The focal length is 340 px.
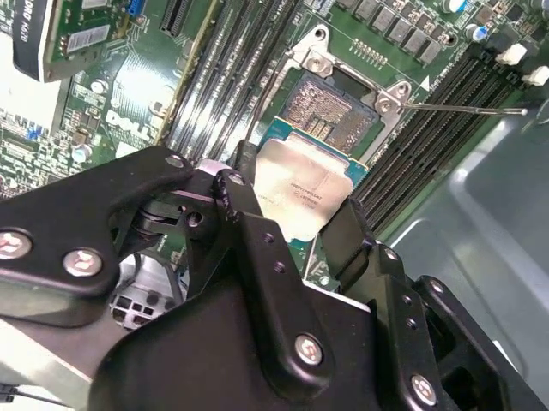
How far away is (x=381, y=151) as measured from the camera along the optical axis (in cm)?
21.2

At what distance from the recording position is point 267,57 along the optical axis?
0.182 metres

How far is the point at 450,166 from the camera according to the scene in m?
0.219

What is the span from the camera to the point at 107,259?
63mm

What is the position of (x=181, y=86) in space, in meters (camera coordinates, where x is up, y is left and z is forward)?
(0.065, 0.051, 0.189)

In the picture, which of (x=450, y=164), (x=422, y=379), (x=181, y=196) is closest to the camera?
(x=422, y=379)

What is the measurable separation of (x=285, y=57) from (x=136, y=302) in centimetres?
23.9

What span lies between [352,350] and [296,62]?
153 mm

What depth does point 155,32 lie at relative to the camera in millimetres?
176

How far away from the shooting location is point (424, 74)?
0.617 ft

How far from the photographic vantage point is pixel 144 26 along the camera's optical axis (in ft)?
0.572

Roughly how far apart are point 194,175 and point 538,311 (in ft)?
0.499

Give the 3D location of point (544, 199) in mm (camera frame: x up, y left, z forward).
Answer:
(2, -131, 162)

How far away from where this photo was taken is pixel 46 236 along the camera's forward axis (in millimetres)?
61

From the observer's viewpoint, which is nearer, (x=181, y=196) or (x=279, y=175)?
(x=181, y=196)

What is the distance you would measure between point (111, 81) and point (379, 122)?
155 millimetres

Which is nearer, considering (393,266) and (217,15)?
(393,266)

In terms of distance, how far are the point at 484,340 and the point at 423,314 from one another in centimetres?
2.1

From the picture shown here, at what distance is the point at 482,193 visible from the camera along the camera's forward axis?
0.644 feet

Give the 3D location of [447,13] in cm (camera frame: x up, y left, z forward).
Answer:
(9.7, -8.9, 17.1)

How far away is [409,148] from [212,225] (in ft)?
0.498

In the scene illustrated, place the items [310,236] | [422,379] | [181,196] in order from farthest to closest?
1. [310,236]
2. [181,196]
3. [422,379]

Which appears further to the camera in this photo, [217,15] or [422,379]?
[217,15]
